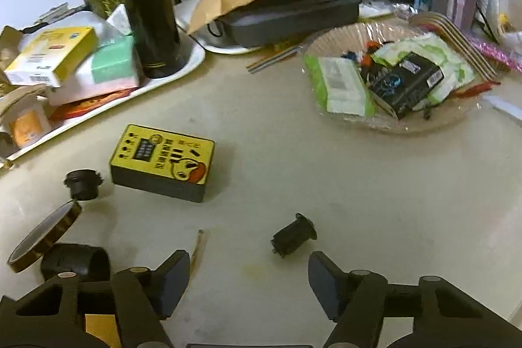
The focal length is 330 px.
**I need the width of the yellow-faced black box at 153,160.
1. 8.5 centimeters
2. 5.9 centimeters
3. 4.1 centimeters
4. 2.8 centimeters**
2

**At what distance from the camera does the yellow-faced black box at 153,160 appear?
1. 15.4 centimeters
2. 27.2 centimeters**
2

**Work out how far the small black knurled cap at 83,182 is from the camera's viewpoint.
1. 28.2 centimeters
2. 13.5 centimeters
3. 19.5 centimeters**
1

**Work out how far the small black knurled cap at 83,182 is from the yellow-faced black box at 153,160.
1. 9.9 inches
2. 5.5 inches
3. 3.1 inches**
3

